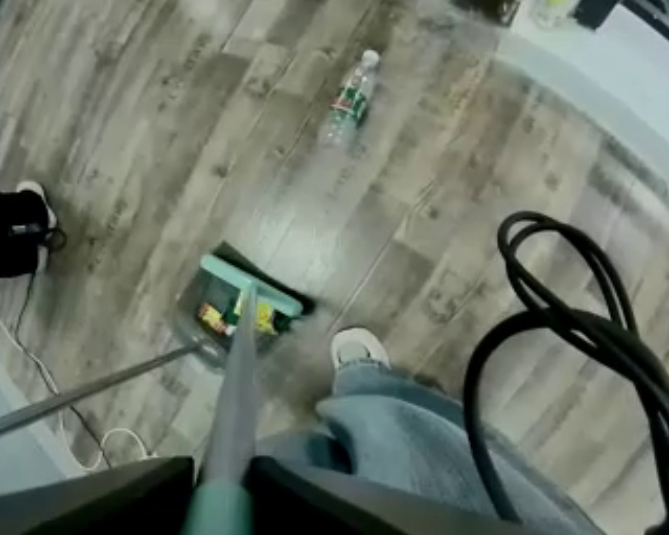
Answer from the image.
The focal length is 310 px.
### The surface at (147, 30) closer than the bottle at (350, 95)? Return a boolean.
false

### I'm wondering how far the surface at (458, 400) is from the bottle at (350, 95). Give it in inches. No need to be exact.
about 27in

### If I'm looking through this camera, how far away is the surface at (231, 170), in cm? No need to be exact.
about 77cm

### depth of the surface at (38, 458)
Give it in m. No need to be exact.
about 0.73m

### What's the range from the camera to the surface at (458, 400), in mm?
about 693mm

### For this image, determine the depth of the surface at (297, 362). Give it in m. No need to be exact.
about 0.74m

